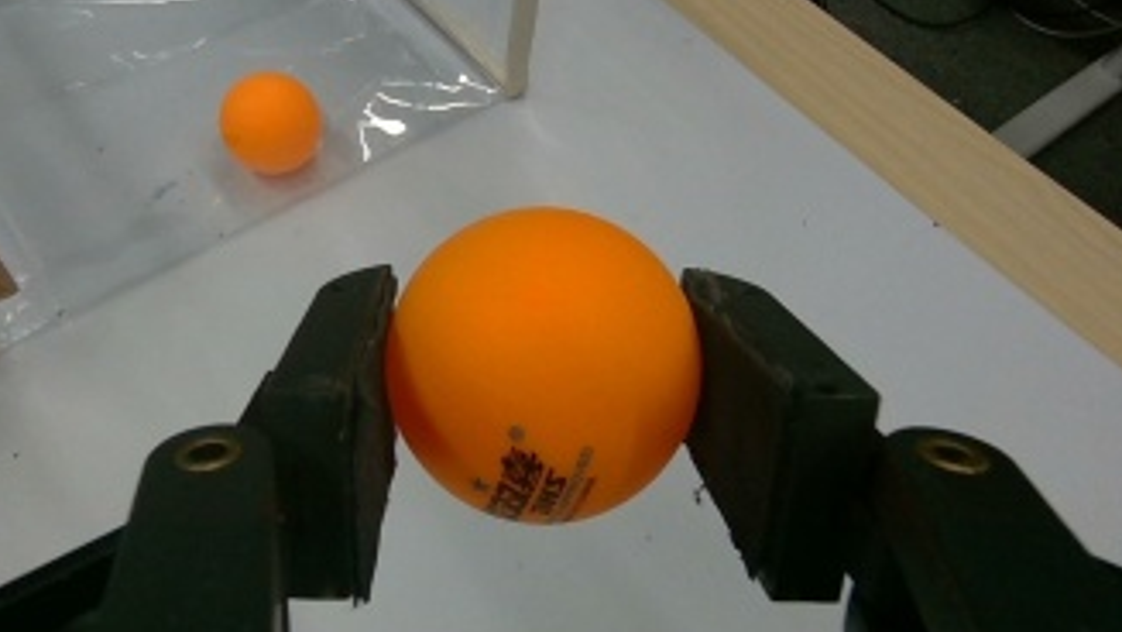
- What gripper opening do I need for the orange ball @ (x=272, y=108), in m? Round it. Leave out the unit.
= 0.04
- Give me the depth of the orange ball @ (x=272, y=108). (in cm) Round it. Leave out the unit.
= 29
